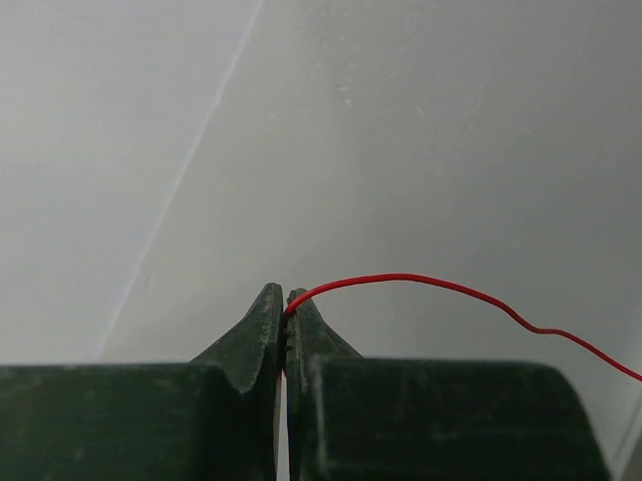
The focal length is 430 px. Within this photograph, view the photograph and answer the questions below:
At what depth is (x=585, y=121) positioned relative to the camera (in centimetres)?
51.5

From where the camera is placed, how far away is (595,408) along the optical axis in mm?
532

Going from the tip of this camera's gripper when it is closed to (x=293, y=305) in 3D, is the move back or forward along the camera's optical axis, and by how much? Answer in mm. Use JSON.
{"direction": "back", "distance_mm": 25}

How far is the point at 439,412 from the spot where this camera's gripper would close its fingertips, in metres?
0.118

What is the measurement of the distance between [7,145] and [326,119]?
327 mm

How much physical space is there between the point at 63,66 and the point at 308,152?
0.865 feet

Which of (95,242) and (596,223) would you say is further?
(596,223)

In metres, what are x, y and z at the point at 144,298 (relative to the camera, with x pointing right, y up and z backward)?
(-0.184, -0.060, -0.439)

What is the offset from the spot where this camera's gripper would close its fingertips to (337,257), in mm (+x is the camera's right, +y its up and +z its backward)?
(30, 1, -323)

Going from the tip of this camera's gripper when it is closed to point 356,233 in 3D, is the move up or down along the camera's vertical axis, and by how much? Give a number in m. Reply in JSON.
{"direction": "up", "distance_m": 0.026}

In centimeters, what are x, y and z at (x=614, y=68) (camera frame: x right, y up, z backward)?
(33.5, 19.7, -51.8)

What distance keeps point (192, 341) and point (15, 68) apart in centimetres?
32.9

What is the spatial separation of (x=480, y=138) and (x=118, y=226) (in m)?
0.403

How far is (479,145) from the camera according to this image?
19.47 inches

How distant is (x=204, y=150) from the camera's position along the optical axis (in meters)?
0.445

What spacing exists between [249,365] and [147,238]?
39.6 cm

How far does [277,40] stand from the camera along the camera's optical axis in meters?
0.453

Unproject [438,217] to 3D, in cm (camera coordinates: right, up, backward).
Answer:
(12.9, 2.5, -49.0)

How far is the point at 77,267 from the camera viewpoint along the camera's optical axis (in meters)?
0.428

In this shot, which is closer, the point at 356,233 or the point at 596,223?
the point at 356,233

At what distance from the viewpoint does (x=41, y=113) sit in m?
0.417

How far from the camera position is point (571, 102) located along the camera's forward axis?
511mm

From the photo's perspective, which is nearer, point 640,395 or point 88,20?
point 88,20

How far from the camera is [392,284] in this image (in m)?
0.484

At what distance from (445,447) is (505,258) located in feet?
1.685
